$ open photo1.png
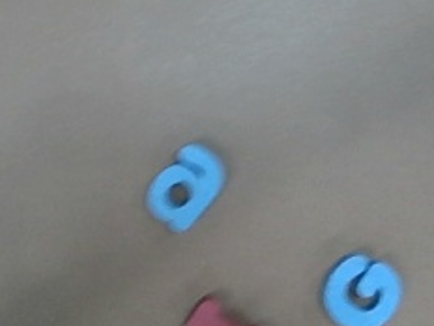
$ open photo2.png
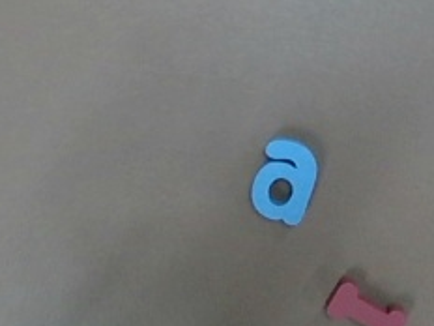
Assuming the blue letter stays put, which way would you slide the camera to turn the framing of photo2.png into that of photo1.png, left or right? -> right
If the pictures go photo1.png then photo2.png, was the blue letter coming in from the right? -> no
